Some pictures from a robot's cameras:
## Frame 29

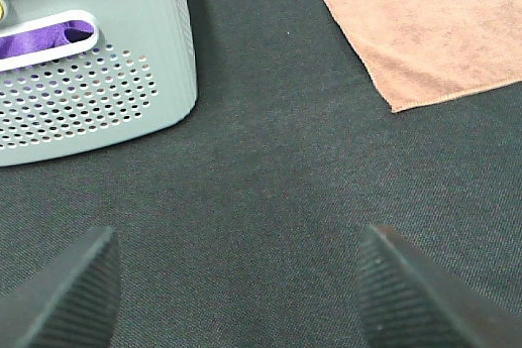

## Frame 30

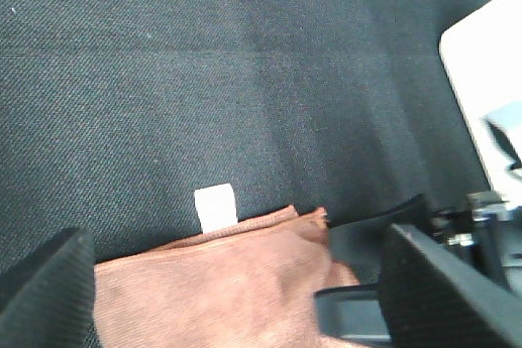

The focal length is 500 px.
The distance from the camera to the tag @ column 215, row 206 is 31.8 centimetres.
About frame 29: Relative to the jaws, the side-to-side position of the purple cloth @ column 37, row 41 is 15.4 centimetres to the left.
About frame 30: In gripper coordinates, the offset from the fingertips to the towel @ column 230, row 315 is 0.2 centimetres to the left, 13.8 centimetres down and 14.1 centimetres forward.
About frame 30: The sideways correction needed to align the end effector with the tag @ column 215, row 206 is 1.1 centimetres to the left.
